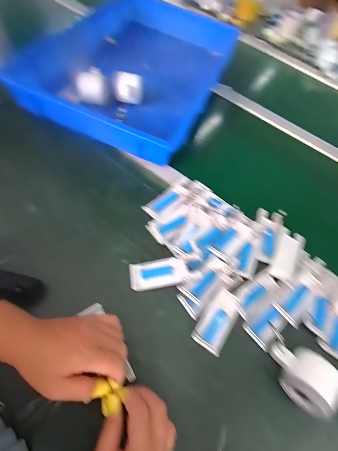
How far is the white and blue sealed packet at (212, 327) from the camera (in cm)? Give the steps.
Endpoints: (230, 293), (203, 347)
Physical span ≈ 9.1 cm
Span in pixels = √((230 - 203)² + (347 - 293)²) = 60 px
Focal length ≈ 230 px
Distance from the camera = focal length × physical span / span in pixels = 230 × 9.1 / 60 = 34.9 cm
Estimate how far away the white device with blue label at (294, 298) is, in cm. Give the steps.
Endpoints: (283, 317), (320, 282)
Physical span ≈ 8.0 cm
Span in pixels = √((320 - 283)² + (317 - 282)²) = 51 px
Distance from the camera = focal length × physical span / span in pixels = 230 × 8.0 / 51 = 36.1 cm
